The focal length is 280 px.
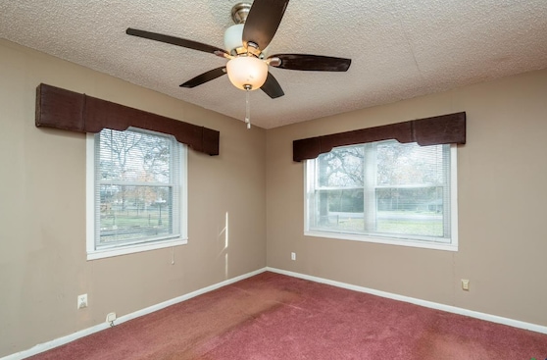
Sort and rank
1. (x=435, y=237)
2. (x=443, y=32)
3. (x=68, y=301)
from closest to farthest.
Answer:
(x=443, y=32) < (x=68, y=301) < (x=435, y=237)

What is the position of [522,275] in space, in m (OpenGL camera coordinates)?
(2.35, -0.90, -2.52)

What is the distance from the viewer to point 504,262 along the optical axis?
2.62m

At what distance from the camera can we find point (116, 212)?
9.39ft

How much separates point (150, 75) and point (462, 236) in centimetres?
355

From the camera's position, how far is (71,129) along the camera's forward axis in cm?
247

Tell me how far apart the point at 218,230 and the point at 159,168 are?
1.13 meters

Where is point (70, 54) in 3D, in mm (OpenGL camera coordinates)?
(-1686, 1039, -2425)

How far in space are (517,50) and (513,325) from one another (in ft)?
8.06

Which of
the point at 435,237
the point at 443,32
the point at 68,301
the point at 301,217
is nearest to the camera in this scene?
the point at 443,32

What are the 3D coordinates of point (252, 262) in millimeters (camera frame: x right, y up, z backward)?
(-317, -1274, -4282)

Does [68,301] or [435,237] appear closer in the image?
[68,301]

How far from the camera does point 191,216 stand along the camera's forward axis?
347 centimetres

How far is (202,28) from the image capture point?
2.05 m

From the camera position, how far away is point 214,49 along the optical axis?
1776 millimetres

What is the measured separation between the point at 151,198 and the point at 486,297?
144 inches

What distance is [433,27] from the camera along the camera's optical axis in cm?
199

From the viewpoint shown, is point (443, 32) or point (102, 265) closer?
point (443, 32)

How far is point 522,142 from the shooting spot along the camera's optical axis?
2.60 metres

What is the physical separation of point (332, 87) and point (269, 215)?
7.63ft

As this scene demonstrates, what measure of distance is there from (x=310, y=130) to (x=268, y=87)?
2.08m

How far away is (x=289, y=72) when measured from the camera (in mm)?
2671

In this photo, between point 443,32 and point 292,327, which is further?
point 292,327
